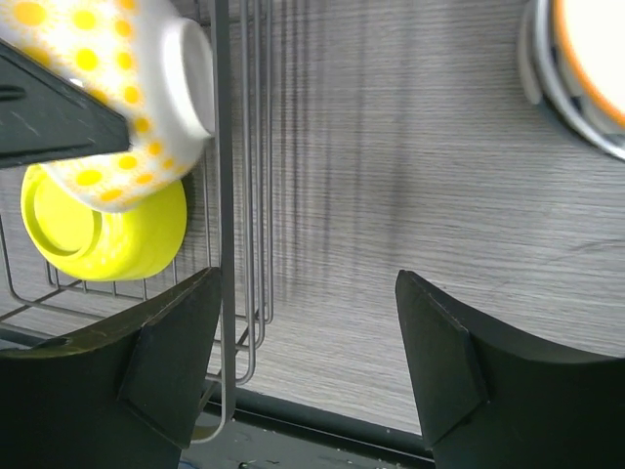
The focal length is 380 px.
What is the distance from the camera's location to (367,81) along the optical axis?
229 mm

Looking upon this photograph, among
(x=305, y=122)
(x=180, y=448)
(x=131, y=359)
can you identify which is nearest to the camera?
(x=131, y=359)

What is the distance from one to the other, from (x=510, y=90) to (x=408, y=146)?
61 millimetres

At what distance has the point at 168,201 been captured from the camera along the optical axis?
25.3 cm

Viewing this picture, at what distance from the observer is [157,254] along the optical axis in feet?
0.832

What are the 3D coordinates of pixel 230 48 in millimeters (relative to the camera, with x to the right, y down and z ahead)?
(-56, -124, 254)

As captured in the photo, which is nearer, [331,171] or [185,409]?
[185,409]

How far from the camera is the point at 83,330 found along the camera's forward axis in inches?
3.42

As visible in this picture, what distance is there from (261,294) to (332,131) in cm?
11.0

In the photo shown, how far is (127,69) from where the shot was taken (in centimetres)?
14.8

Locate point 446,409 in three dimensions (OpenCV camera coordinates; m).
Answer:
(0.033, 0.044, 0.094)

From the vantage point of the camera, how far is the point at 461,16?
8.12 inches

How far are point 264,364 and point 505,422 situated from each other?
25.2 centimetres

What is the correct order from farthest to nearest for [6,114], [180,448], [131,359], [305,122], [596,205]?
[305,122] → [596,205] → [6,114] → [180,448] → [131,359]

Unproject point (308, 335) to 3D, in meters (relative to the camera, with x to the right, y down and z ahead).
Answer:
(-0.004, 0.074, 0.279)

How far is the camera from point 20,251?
36.1cm

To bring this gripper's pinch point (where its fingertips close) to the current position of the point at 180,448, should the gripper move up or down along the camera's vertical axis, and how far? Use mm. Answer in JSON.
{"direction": "down", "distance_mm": 43}

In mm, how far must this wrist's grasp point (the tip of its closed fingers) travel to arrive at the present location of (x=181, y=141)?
86

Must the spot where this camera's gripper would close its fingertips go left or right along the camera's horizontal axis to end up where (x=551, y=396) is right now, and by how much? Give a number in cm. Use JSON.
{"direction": "right", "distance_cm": 3.6}

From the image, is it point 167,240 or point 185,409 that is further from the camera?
point 167,240

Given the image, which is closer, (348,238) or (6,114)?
(6,114)

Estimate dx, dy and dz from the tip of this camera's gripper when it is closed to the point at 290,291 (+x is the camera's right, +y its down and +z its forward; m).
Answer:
(-0.014, 0.023, 0.127)

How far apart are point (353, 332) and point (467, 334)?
0.617 ft

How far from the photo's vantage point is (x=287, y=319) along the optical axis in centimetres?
28.2

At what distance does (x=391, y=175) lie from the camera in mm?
236

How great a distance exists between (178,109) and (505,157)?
6.84 inches
